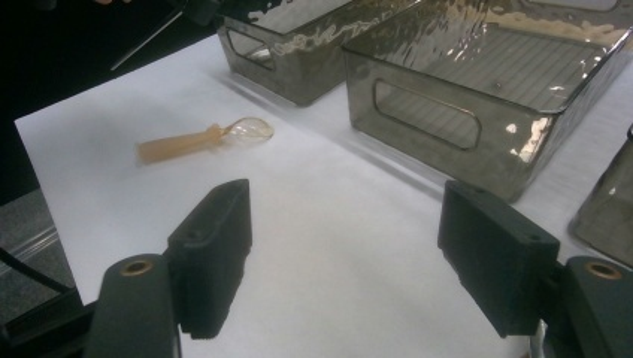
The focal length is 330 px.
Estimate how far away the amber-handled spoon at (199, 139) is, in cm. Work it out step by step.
Physical span ≈ 12.5 cm
Endpoints: (137, 152), (269, 126)
Span in pixels = √((269 - 137)² + (152 - 126)²) = 135 px
Depth = focal length × physical span / span in pixels = 330 × 12.5 / 135 = 30.6 cm
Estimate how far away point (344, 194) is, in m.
0.247
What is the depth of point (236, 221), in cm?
8.5
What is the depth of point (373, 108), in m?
0.260
